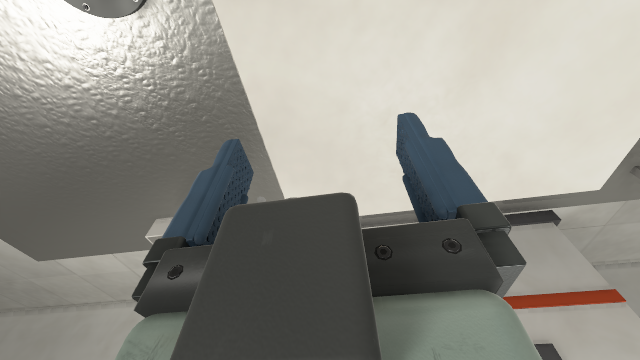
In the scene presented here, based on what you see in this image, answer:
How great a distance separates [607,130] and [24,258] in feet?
12.855

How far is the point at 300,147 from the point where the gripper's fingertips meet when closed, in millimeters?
440

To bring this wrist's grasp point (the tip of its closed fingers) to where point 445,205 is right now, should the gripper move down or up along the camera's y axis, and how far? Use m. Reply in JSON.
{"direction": "down", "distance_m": 0.031}

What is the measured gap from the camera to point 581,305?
141.2cm

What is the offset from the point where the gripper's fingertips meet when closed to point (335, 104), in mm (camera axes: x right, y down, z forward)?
(33, -137, 365)

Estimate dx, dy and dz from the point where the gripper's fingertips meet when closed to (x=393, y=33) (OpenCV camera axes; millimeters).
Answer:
(129, -235, 280)

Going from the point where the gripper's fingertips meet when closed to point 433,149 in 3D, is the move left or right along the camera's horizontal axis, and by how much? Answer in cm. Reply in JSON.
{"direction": "right", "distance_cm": 5.1}

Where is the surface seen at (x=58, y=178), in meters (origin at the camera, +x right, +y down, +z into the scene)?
(-1.746, -0.010, 1.662)

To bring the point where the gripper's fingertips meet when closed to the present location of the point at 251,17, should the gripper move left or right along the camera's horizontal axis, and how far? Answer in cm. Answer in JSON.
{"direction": "left", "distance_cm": 11.5}

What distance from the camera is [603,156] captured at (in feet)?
1.994

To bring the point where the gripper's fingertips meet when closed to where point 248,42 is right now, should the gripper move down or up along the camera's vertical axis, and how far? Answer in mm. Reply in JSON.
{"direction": "up", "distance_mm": 225}

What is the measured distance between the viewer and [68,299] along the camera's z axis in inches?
113.30

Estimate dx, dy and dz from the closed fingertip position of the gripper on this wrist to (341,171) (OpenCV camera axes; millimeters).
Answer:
(56, 0, 482)

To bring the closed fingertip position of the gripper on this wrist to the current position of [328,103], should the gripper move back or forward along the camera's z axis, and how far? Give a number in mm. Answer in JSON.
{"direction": "forward", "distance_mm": 363}

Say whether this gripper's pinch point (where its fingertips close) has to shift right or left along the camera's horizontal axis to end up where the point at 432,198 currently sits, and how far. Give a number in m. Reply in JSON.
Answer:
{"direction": "right", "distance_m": 0.043}

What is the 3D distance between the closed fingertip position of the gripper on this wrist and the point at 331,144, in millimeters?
434

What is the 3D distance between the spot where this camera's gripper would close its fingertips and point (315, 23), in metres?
0.366

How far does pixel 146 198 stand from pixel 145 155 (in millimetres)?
410

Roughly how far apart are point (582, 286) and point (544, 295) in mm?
243

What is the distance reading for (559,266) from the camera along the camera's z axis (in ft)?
5.208
